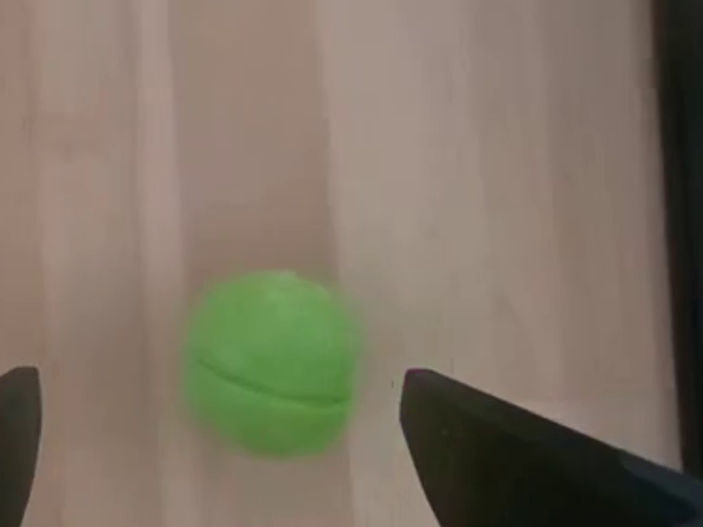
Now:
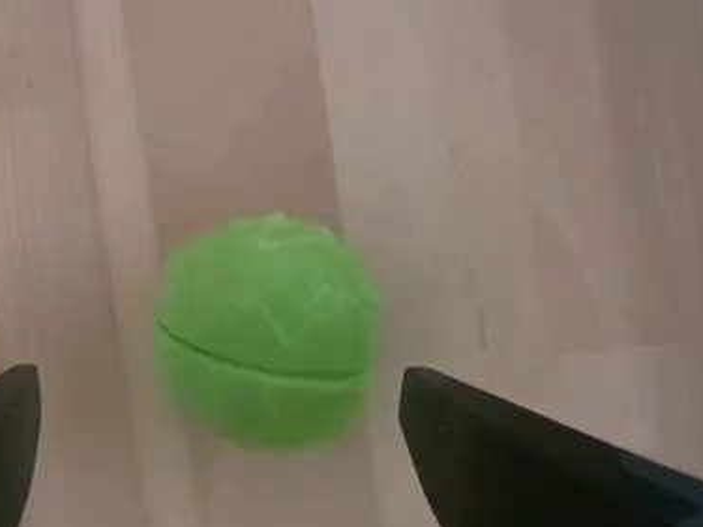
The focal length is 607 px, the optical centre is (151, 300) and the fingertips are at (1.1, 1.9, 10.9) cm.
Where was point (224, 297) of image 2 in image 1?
[240, 332]
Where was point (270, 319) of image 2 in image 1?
[276, 352]
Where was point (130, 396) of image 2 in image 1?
[153, 407]
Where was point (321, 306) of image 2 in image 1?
[316, 345]
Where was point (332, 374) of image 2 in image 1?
[323, 399]
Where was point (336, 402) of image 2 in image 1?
[325, 422]
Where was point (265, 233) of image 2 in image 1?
[275, 286]
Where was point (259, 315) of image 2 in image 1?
[267, 349]
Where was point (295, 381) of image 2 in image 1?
[293, 403]
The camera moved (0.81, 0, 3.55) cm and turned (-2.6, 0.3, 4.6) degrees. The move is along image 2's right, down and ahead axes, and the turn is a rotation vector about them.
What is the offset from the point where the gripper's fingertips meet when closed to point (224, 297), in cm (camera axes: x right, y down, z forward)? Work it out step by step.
Same point in image 1: (240, 332)
Lens distortion: small
Without the rotation = (240, 332) rotated by (2.6, -0.3, -4.6) degrees = (238, 297)
Disparity in x = 238 - 224 = 14 px
Pixels from centre = 238 - 151 = 87 px
Depth = (focal length * move right - pixels from centre * move ahead) / disparity = (607 * 0.81 - 87 * 3.55) / 14 = (491.67 - 308.85) / 14 = 182.82 / 14 = 13.1 cm
Right of the camera = (x - centre x) * depth / focal length = (224 - 151) * 13.1 / 607 = 1.6 cm
Down from the camera = (y - centre y) * depth / focal length = (297 - 300) * 13.1 / 607 = -0.1 cm
From the fingertips = (right, down, depth) - fingertips = (1.6, -0.1, 13.1) - (1.1, 1.9, 10.9) = (0.5, -2.0, 2.2) cm
Would closing now pinch that exact spot? no
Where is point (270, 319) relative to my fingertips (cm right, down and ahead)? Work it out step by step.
Same point in image 1: (276, 352)
Lens distortion: small
Without the rotation = (276, 352) rotated by (2.6, -0.3, -4.6) degrees = (275, 314)
Disparity in x = 275 - 270 = 5 px, too small to triangulate
Depth: about 11.9 cm
Right of the camera = (x - centre x) * depth / focal length = (270 - 151) * 11.9 / 607 = 2.3 cm
Down from the camera = (y - centre y) * depth / focal length = (319 - 300) * 11.9 / 607 = 0.4 cm
From the fingertips = (right, down, depth) - fingertips = (2.3, 0.4, 11.9) - (1.1, 1.9, 10.9) = (1.2, -1.5, 1.0) cm
Would closing now pinch that exact spot? maybe
